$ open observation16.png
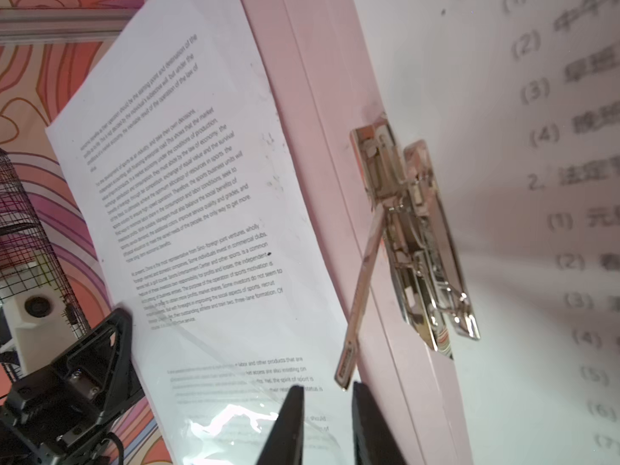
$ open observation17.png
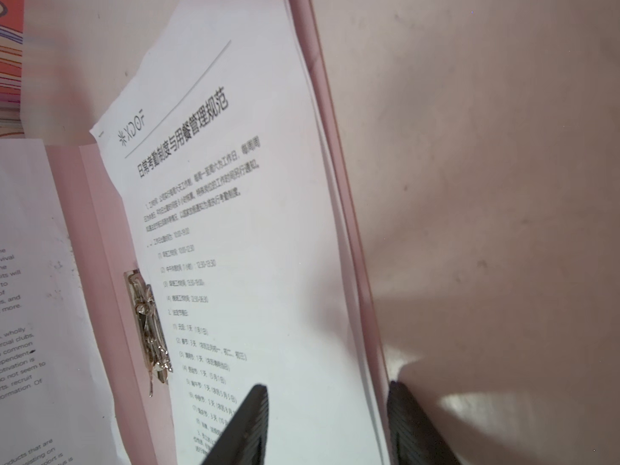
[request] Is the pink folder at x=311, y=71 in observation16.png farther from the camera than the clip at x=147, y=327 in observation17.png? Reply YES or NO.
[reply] NO
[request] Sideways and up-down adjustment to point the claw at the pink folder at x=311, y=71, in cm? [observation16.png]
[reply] left 0.5 cm, up 9.2 cm
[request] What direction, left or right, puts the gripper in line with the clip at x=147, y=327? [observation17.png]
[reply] left
